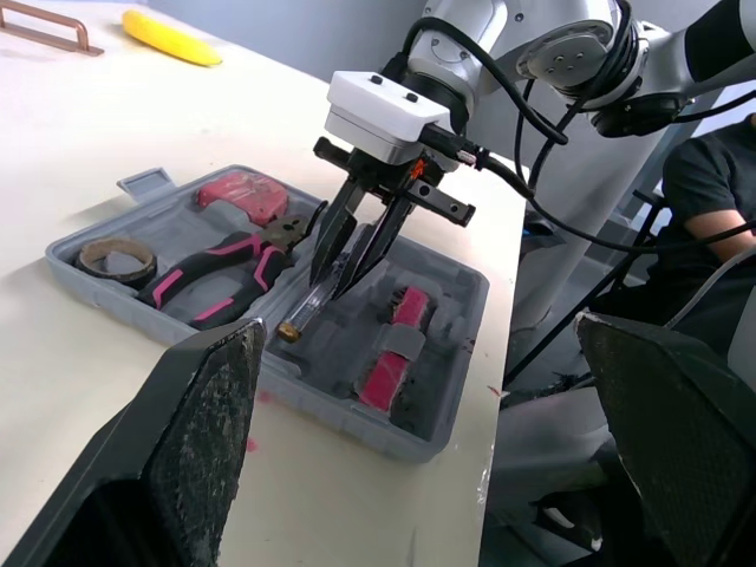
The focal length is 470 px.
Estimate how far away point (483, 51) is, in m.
0.25
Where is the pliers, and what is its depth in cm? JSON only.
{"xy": [204, 262], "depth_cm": 26.9}
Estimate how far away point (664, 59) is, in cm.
31.2
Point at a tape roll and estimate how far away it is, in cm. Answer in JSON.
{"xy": [117, 258], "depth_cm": 24.5}
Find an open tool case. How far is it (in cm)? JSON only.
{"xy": [343, 408], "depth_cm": 21.7}
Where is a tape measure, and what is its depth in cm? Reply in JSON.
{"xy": [242, 193], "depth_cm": 34.3}
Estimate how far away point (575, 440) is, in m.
0.40
